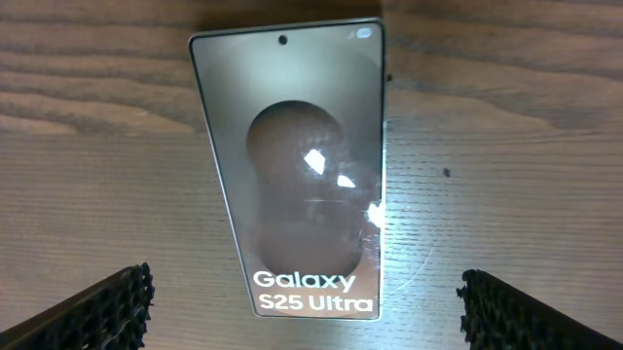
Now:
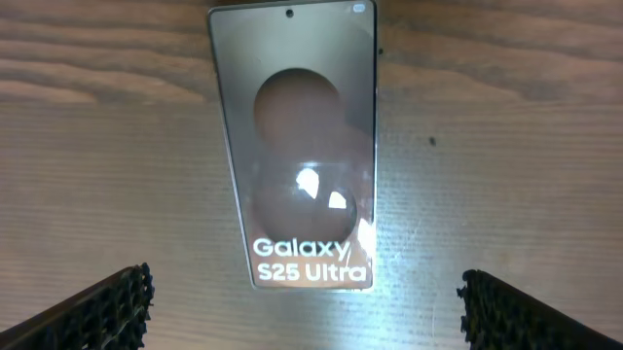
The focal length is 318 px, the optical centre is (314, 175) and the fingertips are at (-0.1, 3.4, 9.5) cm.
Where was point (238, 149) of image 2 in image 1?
[231, 185]
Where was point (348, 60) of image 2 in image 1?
[352, 92]
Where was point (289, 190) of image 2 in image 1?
[289, 226]
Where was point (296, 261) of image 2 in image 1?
[299, 292]
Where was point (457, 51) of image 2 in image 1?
[478, 75]
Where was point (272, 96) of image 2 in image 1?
[266, 130]
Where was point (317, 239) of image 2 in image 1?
[321, 273]
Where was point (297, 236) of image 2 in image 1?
[299, 270]
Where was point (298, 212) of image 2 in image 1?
[299, 247]
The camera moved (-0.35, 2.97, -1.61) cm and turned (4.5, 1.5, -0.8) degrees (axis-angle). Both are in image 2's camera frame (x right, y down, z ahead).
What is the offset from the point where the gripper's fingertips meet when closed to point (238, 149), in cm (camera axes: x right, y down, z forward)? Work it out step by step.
In image 1: (231, 185)
Lens distortion: small
With the camera's turn undone = (231, 185) rotated by (-4.5, -1.5, 0.8) degrees = (221, 209)
Disparity in y = 209 − 149 = 60 px
Pixels from centre = 209 − 175 = 34 px
Depth = (focal length × move down − pixels from centre × move ahead) ÷ disparity = (318 × 2.97 − 34 × (-1.61)) ÷ 60 = (944.46 − (-54.74)) ÷ 60 = 999.2 ÷ 60 = 16.7 cm
Right of the camera = (x − centre x) × depth ÷ focal length = (238 − 314) × 16.7 ÷ 318 = -4.0 cm
Down from the camera = (y − centre y) × depth ÷ focal length = (149 − 175) × 16.7 ÷ 318 = -1.4 cm
Offset = (right, down, depth) − fingertips = (-4.0, -1.4, 16.7) − (-0.1, 3.4, 9.5) = (-3.9, -4.8, 7.2) cm
Is that point where the fingertips would close? no
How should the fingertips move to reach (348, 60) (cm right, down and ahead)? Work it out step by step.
In image 1: (352, 92)
Lens distortion: small
With the camera's turn undone = (352, 92) rotated by (-4.5, -1.5, 0.8) degrees = (344, 119)
Disparity in y = 119 − 60 = 59 px
Pixels from centre = 119 − 175 = -56 px
Depth = (focal length × move down − pixels from centre × move ahead) ÷ disparity = (318 × 2.97 − (-56) × (-1.61)) ÷ 59 = (944.46 − 90.16) ÷ 59 = 854.3 ÷ 59 = 14.5 cm
Right of the camera = (x − centre x) × depth ÷ focal length = (348 − 314) × 14.5 ÷ 318 = 1.6 cm
Down from the camera = (y − centre y) × depth ÷ focal length = (60 − 175) × 14.5 ÷ 318 = -5.2 cm
Offset = (right, down, depth) − fingertips = (1.6, -5.2, 14.5) − (-0.1, 3.4, 9.5) = (1.7, -8.6, 5.0) cm
Is that point where the fingertips would close? no
